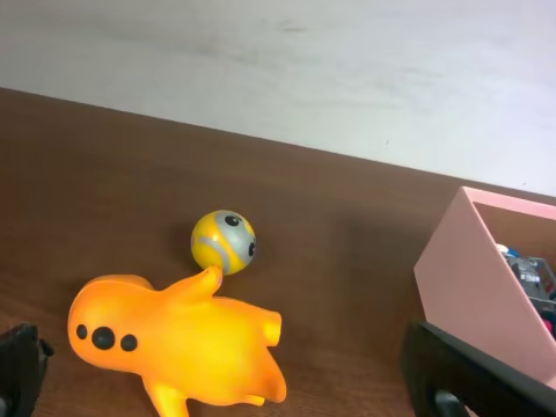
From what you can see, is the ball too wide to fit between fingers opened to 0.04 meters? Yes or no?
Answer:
yes
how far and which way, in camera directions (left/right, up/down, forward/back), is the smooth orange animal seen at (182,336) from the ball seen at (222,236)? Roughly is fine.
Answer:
left by 0.02 meters, then down by 0.05 meters, then back by 0.09 meters
